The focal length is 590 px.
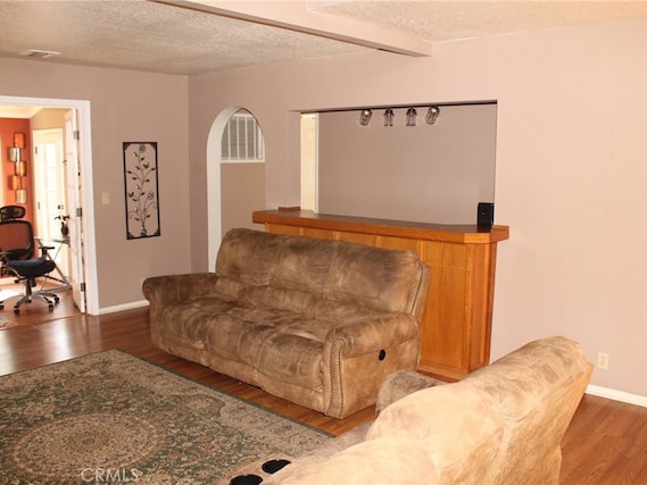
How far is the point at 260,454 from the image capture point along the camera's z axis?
3.26m

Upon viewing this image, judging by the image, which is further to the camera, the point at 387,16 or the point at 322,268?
the point at 322,268

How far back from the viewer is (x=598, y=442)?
3409 millimetres

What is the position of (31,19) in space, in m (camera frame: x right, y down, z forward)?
(-1.94, -1.48, 3.97)

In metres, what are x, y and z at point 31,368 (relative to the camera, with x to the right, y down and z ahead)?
(-2.26, 0.97, 4.62)

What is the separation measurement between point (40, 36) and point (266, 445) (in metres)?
3.48

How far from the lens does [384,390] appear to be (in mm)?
2647

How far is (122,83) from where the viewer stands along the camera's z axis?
20.6 feet

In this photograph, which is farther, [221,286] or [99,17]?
[221,286]

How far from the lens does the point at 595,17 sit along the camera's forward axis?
3.66m

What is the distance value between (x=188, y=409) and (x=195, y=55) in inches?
123

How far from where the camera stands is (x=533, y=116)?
4194 millimetres

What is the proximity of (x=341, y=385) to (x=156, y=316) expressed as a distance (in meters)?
1.91

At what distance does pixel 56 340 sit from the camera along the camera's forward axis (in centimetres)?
537

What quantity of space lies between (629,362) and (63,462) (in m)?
3.53

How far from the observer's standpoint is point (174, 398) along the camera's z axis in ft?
13.2

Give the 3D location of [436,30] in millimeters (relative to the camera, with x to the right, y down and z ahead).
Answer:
(789, -1489, 4128)

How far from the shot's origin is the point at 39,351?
5.05 metres

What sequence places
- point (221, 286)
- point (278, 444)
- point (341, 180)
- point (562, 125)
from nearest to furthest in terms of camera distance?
point (278, 444) → point (562, 125) → point (221, 286) → point (341, 180)

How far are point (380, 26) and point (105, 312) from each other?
165 inches

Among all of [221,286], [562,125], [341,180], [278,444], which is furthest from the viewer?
[341,180]

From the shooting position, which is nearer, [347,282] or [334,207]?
[347,282]

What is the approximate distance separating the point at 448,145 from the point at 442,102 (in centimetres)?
63
